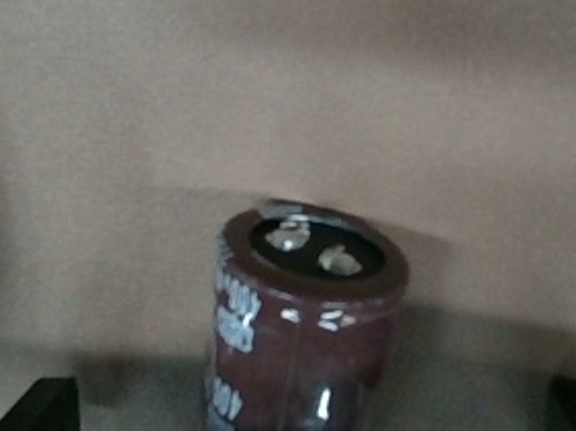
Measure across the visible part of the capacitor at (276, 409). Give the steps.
Real size ~ 2.6 cm
Edges: (202, 397), (367, 425)
Size in the image = sqrt((367 - 202)**2 + (425 - 397)**2) = 167 px
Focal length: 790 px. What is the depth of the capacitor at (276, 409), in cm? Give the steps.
Distance from the camera = focal length * real size / size in the image = 790 * 2.6 / 167 = 12.3 cm
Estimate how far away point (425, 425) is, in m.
0.15
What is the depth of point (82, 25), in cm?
12.9
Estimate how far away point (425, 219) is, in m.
0.13
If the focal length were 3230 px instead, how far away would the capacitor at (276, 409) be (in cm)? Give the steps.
Distance from the camera = focal length * real size / size in the image = 3230 * 2.6 / 167 = 50.3 cm
